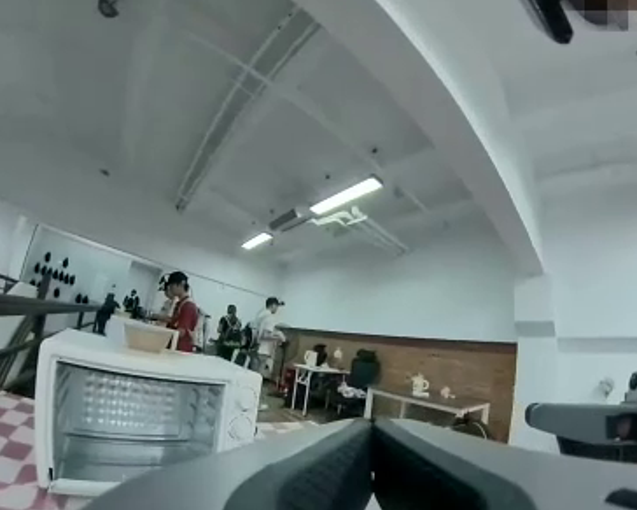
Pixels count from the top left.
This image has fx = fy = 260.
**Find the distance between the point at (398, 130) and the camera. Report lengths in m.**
2.76 metres

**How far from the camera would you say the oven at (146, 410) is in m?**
0.59 metres

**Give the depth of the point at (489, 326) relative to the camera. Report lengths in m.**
2.65 metres

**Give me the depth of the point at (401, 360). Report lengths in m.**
3.46 metres

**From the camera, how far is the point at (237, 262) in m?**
6.16 metres

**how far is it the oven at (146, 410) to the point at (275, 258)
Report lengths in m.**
6.07 metres

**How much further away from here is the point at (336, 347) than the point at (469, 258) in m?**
1.38 metres

